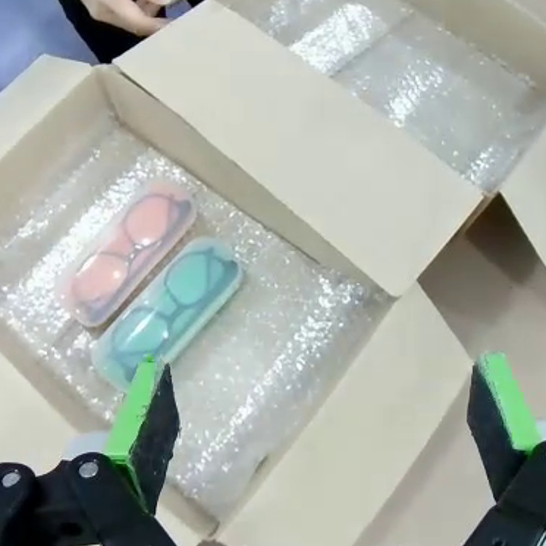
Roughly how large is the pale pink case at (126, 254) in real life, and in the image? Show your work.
True span ≈ 16.0 cm
Opposite edges: (73, 315), (179, 195)
Span in pixels = sqrt((179 - 73)^2 + (315 - 195)^2) = 160 px
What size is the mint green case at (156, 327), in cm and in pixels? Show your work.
True span ≈ 16.3 cm
Opposite edges: (107, 380), (230, 250)
Span in pixels = sqrt((230 - 107)^2 + (380 - 250)^2) = 179 px
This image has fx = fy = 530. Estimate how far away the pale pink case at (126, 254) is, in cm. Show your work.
Distance = focal length * true span / span in pixels = 530 * 16.0 / 160 = 53.0 cm
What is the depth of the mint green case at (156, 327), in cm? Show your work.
Distance = focal length * true span / span in pixels = 530 * 16.3 / 179 = 48.3 cm
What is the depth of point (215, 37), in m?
0.508
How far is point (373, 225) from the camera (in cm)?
43.7
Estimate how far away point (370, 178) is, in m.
0.455
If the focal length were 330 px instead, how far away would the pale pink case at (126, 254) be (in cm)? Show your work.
Distance = focal length * true span / span in pixels = 330 * 16.0 / 160 = 33.0 cm
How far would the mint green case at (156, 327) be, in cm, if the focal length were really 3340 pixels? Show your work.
Distance = focal length * true span / span in pixels = 3340 * 16.3 / 179 = 304.1 cm
